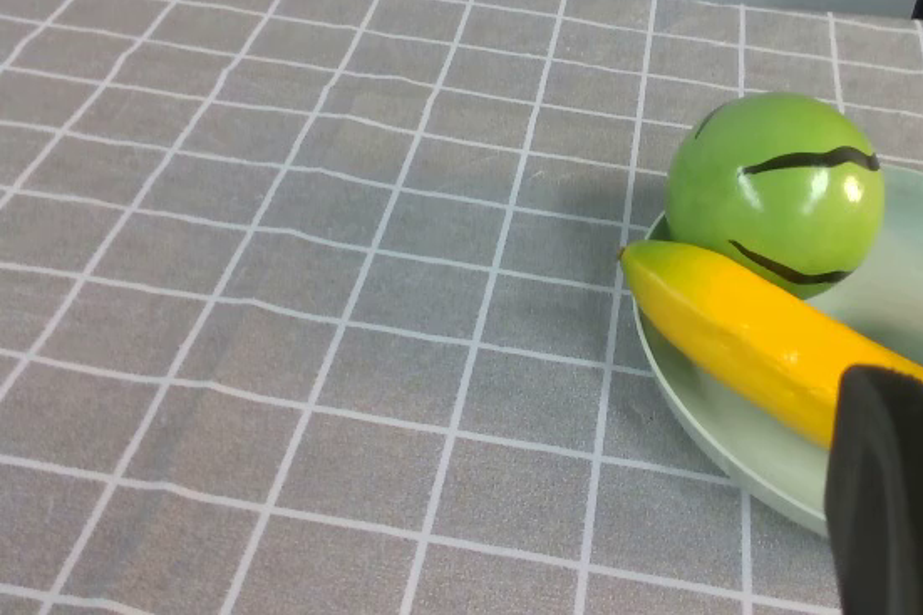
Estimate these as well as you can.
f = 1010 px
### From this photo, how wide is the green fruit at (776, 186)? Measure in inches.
3.1 inches.

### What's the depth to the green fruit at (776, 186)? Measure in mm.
358 millimeters.

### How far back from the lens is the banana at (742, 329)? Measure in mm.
332 millimeters.

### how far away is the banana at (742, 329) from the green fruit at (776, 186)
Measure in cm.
5.7 centimeters.

